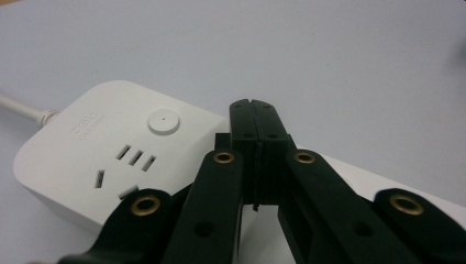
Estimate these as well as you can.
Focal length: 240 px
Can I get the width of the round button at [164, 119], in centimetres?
1.4
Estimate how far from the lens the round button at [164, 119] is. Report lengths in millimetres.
114
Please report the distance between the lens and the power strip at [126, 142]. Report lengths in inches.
4.2
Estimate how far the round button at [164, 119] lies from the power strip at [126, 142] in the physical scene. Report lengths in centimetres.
2.0
